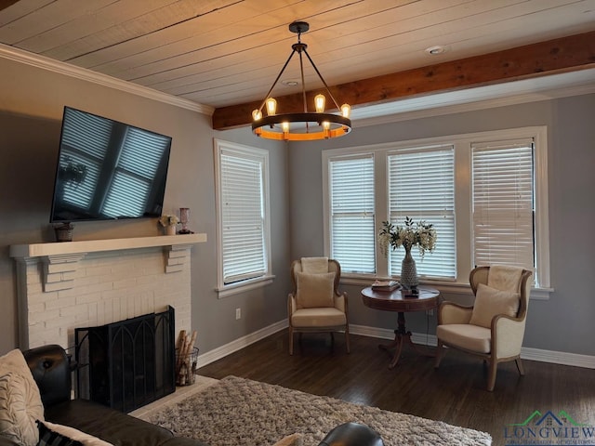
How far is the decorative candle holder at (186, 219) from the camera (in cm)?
377.0
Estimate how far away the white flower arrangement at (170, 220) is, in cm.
363.5
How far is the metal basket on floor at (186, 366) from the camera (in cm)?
358.4
